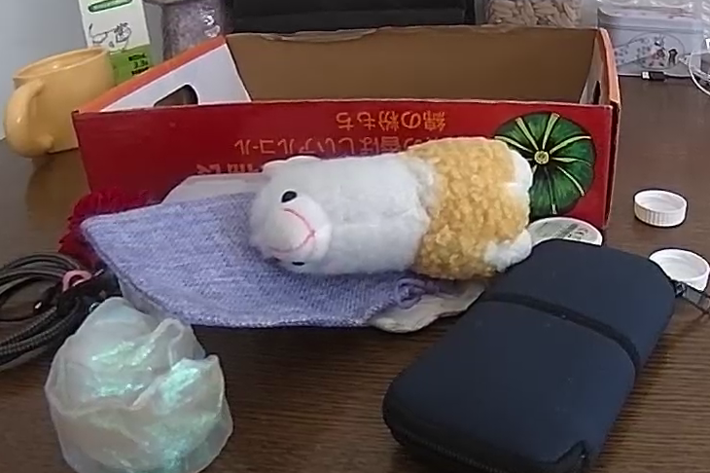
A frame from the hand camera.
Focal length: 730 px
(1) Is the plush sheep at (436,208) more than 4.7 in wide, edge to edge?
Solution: No
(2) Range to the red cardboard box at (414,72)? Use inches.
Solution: Approximately 22.7 in
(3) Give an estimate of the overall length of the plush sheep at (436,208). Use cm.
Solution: Approximately 11.4 cm
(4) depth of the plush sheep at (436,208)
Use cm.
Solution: Approximately 28.3 cm
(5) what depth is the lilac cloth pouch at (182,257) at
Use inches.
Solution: Approximately 11.4 in
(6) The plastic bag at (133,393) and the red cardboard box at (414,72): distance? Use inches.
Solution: Approximately 17.3 in
